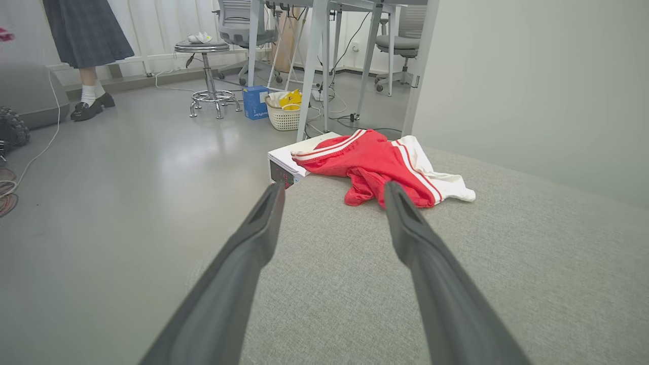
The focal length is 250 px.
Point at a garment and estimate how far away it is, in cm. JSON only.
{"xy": [361, 156], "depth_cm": 37.8}
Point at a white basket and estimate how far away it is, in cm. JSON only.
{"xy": [285, 118], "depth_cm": 149.1}
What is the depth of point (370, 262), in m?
0.269
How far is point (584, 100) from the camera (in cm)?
51.4
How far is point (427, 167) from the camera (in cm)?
38.2
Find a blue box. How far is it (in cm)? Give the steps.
Pixel: (255, 93)
Edge pixels: (255, 85), (255, 119)
Size in the image = 119 − 85 = 34 px
Actual size ≈ 21.6 cm
Distance = focal length × actual size / size in the image = 250 × 21.6 / 34 = 158.8 cm
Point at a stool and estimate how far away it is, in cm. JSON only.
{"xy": [213, 95], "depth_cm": 173.3}
